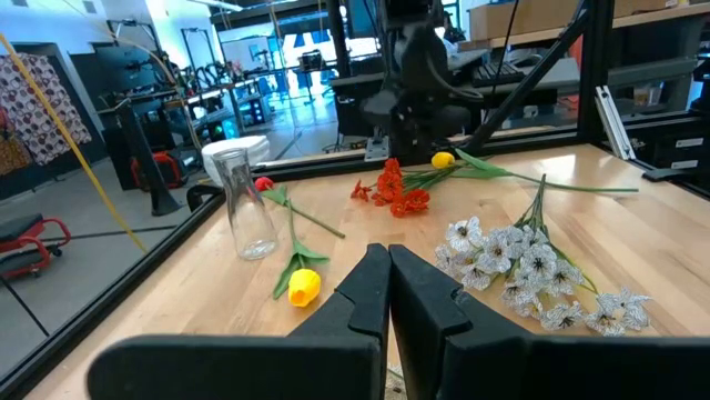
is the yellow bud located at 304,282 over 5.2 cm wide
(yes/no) no
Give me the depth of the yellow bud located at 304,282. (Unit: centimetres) 36.5 cm
